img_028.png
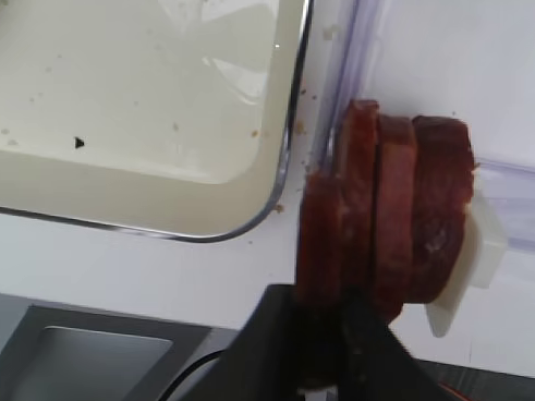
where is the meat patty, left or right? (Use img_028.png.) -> Right.
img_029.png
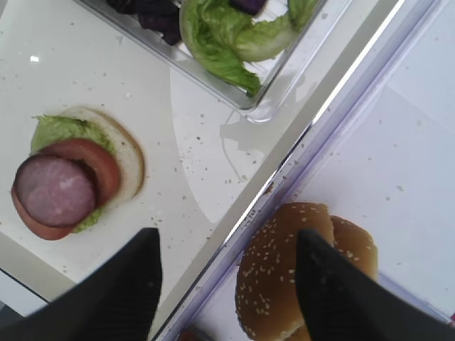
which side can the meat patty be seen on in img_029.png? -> Left.
